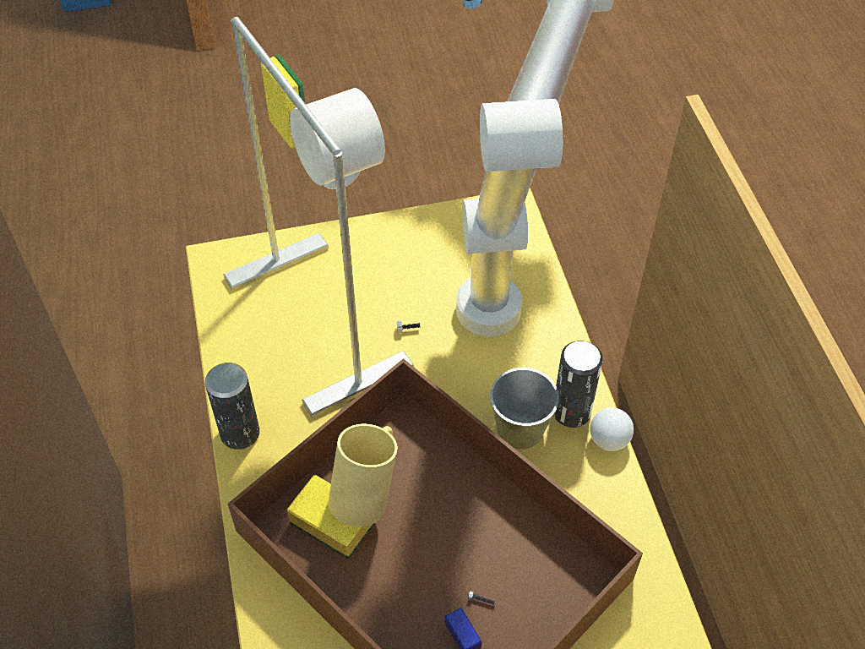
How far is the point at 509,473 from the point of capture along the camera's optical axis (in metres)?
1.443

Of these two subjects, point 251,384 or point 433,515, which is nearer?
point 433,515

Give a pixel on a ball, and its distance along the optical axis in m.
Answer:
(612, 429), 1.443 m

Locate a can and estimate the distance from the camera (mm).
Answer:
(232,405), 1395 mm

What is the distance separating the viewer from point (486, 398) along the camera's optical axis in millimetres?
1533

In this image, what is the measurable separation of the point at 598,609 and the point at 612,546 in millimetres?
81

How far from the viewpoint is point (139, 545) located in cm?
209.9

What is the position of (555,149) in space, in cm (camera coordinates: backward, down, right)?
(-115.9, -18.1, 12.7)

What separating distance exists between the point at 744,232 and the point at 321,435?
66.8cm

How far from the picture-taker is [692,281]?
1823 mm

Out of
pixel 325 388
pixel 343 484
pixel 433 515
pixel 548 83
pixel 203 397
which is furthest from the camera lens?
pixel 203 397

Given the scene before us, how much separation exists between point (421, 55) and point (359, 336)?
1523 mm

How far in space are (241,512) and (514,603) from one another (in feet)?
1.140

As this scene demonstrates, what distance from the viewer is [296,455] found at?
1.403 m

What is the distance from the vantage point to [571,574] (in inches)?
54.20

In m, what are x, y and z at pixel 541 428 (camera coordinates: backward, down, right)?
(-1.437, 0.133, 0.141)

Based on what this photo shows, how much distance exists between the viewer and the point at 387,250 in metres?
1.692

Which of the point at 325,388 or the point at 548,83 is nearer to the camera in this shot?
the point at 548,83

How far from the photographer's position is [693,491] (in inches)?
78.71
